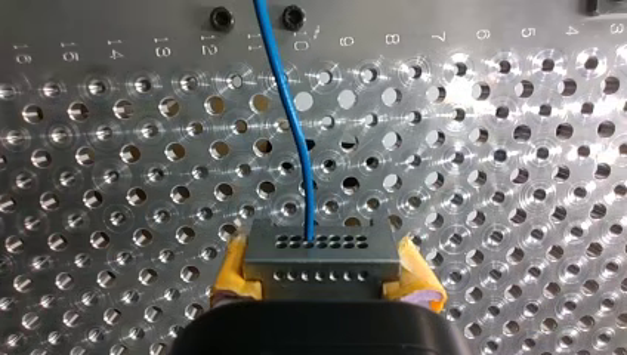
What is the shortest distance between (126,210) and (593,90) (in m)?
0.223

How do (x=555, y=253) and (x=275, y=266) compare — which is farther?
(x=555, y=253)

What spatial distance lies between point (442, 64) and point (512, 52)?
0.103 ft

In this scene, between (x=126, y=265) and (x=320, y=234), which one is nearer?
(x=320, y=234)

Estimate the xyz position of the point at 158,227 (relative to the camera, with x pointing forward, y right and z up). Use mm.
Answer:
(212, -74, -18)

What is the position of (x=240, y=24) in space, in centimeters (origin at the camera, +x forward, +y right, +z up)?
(19.2, -3.2, 7.1)

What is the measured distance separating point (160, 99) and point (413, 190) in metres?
0.123

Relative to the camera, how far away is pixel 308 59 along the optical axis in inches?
7.76

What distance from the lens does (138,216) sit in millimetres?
211

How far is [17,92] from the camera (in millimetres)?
196

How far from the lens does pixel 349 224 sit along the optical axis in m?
0.218

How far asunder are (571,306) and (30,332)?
0.274m

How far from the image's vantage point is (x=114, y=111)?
19.9 centimetres

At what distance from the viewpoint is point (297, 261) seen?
0.125m

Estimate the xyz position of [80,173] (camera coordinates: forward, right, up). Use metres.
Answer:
(0.205, -0.108, 0.007)

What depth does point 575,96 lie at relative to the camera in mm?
205

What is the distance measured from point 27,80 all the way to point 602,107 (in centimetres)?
25.9

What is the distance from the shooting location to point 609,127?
0.211 metres

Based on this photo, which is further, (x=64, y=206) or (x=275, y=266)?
(x=64, y=206)

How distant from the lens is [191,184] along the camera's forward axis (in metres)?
0.208

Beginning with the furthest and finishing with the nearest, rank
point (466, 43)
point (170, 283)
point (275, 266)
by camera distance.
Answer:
point (170, 283)
point (466, 43)
point (275, 266)

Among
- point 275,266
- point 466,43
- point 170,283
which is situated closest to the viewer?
point 275,266

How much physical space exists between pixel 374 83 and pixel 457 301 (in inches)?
4.60
